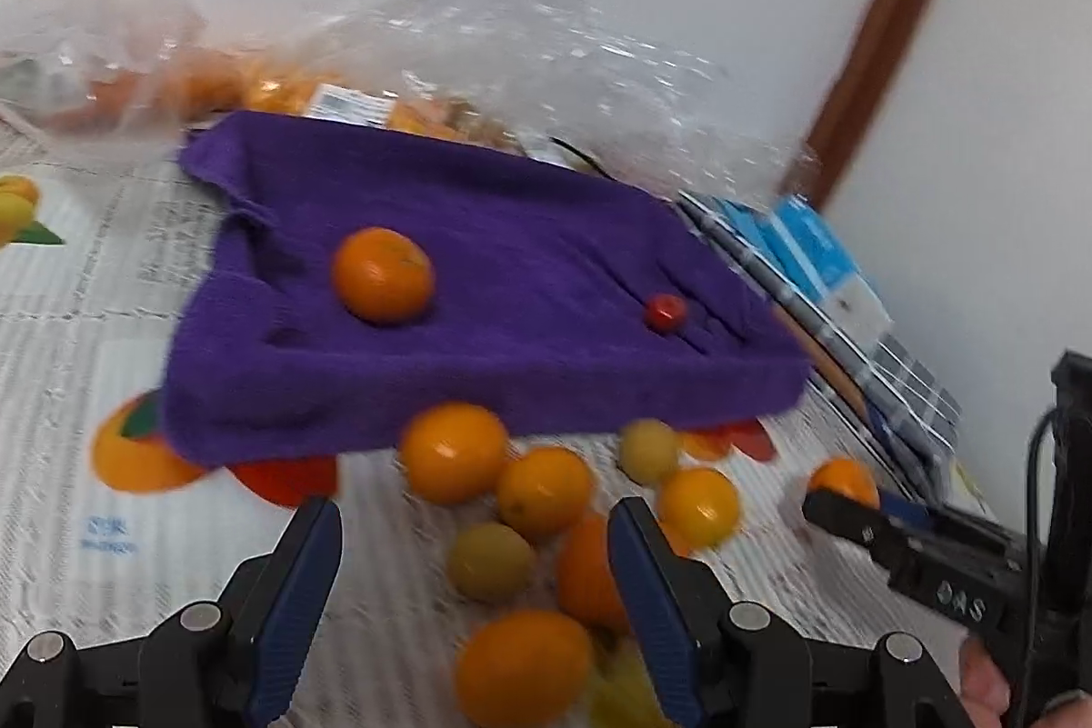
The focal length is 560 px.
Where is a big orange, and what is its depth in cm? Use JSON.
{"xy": [380, 269], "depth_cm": 21.4}
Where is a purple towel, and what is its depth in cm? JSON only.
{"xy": [552, 261], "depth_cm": 33.7}
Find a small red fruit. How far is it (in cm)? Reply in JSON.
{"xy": [663, 310], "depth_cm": 31.0}
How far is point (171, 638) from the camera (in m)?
0.06
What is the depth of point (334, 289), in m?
0.24
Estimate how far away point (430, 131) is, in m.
0.39
